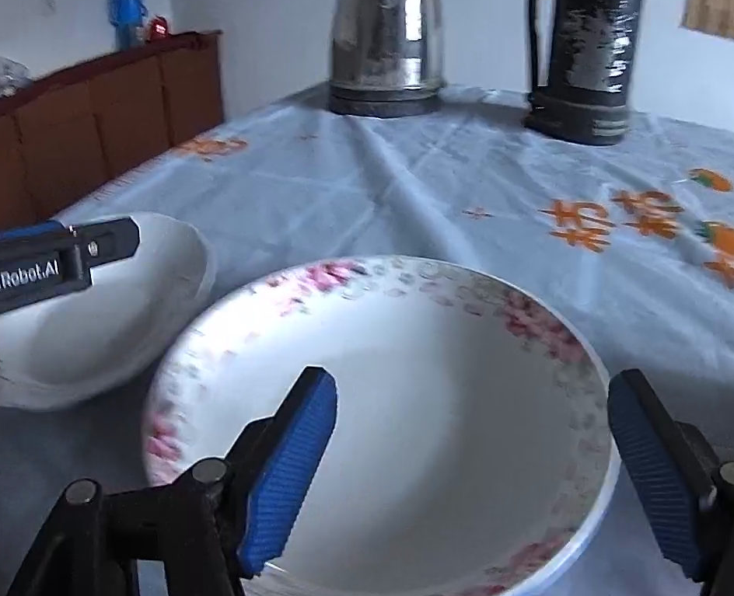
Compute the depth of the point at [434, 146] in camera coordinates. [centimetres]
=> 47
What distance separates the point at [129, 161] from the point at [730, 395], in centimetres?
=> 227
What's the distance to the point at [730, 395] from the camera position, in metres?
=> 0.19
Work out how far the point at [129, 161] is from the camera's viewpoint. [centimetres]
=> 194
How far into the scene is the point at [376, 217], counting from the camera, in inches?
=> 14
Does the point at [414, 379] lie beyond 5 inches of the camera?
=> yes
